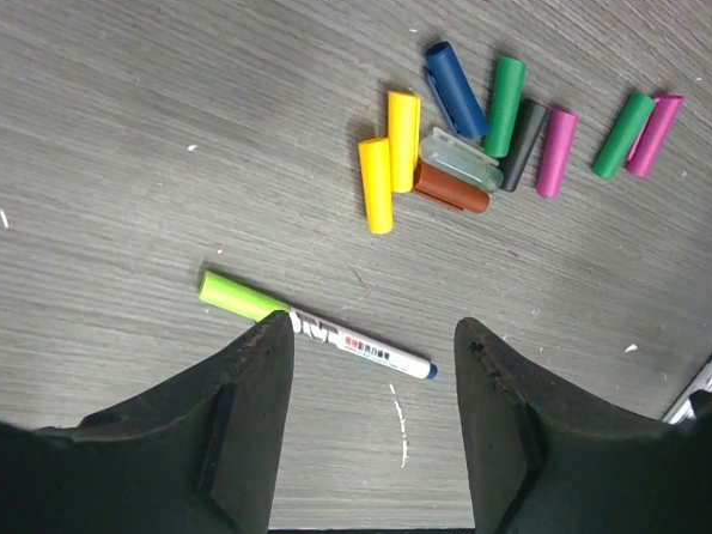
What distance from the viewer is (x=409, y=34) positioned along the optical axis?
0.196 metres

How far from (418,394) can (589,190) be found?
0.489 feet

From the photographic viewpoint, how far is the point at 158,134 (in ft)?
0.617

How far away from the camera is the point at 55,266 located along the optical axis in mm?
202

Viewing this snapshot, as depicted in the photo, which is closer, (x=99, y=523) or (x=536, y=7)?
(x=99, y=523)

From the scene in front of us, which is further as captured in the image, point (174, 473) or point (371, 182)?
point (371, 182)

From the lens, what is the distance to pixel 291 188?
0.214m

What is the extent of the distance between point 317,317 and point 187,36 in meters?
0.130

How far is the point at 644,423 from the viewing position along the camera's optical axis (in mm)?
72

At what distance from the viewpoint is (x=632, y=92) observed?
9.45 inches

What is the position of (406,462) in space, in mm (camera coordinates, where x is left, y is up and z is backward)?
(-33, -128, -338)

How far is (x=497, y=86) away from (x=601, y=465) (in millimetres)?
189

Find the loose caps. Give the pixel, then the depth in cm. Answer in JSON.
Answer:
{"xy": [456, 152], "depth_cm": 21.9}

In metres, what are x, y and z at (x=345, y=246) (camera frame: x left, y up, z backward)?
(0.005, 0.010, -0.236)

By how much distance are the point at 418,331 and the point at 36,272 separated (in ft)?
0.578

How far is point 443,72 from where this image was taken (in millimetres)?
198

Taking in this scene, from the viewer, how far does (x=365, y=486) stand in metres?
0.336

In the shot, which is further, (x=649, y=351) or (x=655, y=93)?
(x=649, y=351)
